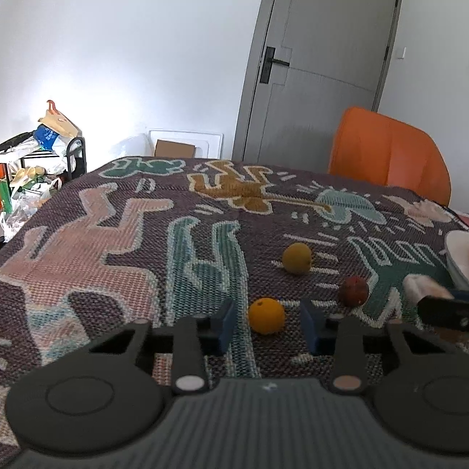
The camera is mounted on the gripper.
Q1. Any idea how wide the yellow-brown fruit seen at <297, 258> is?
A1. 2.6 centimeters.

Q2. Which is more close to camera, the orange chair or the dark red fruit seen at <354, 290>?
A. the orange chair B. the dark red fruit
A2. B. the dark red fruit

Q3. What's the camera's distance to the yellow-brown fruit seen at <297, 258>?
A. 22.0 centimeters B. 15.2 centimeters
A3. A. 22.0 centimeters

